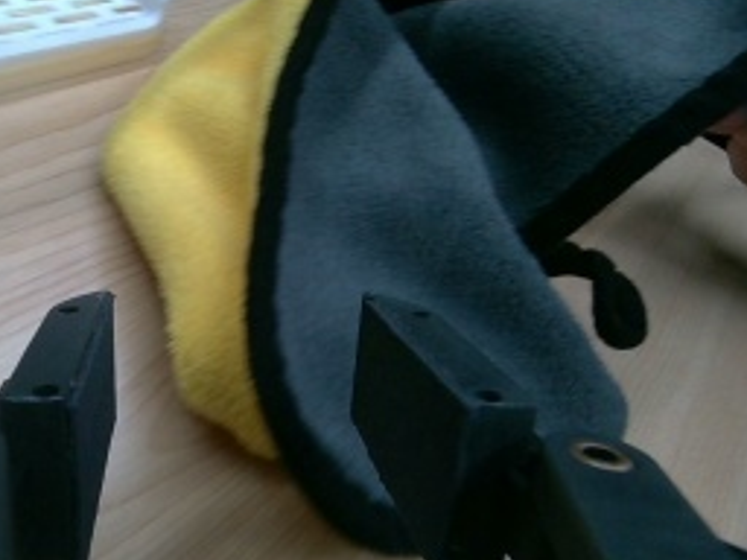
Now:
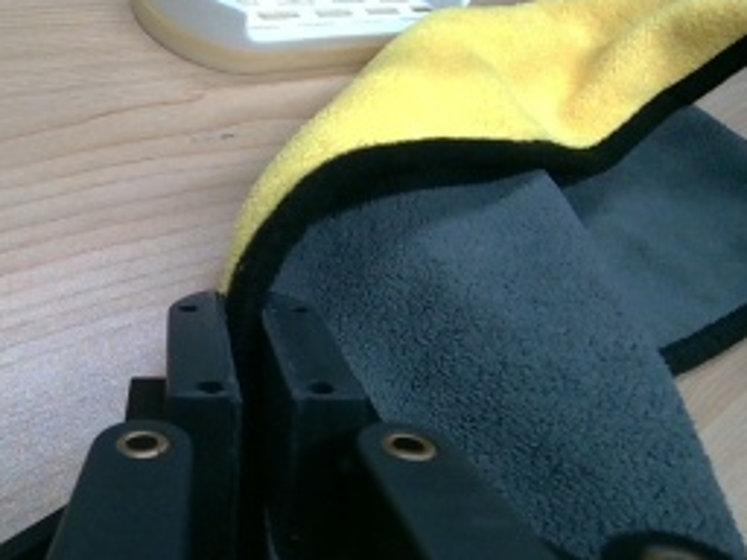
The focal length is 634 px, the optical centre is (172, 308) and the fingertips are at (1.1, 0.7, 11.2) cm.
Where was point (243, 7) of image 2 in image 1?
out of view
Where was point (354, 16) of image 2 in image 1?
[38, 28]
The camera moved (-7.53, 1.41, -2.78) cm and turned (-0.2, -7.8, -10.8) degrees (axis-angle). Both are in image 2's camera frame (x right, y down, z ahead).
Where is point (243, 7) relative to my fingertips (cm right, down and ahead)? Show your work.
In image 1: out of view, so can't triangulate
Estimated depth ≈ 22.1 cm
Right of the camera = (x - centre x) * depth / focal length = (243 - 172) * 22.1 / 634 = 2.5 cm
Down from the camera = (y - centre y) * depth / focal length = (7 - 308) * 22.1 / 634 = -10.5 cm
Offset = (right, down, depth) - fingertips = (2.5, -10.5, 22.1) - (1.1, 0.7, 11.2) = (1.4, -11.2, 10.9) cm
Is that point where the fingertips would close? no
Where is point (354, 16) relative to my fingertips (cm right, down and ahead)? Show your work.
In image 1: (38, 28)
Lens distortion: small
Without the rotation = (38, 28) rotated by (0.2, 7.8, 10.8) degrees = (179, 17)
Shift in x = 179 - 354 = -175 px
Pixels from centre = 179 - 172 = 7 px
Depth = (focal length * move right - pixels from centre * move ahead) / shift = (634 * (-7.53) - 7 * (-2.78)) / (-175) = (-4774.02 - (-19.46)) / (-175) = -4754.56 / (-175) = 27.2 cm
Right of the camera = (x - centre x) * depth / focal length = (354 - 172) * 27.2 / 634 = 7.8 cm
Down from the camera = (y - centre y) * depth / focal length = (16 - 308) * 27.2 / 634 = -12.5 cm
Offset = (right, down, depth) - fingertips = (7.8, -12.5, 27.2) - (1.1, 0.7, 11.2) = (6.7, -13.2, 16.0) cm
Is that point where the fingertips would close? no
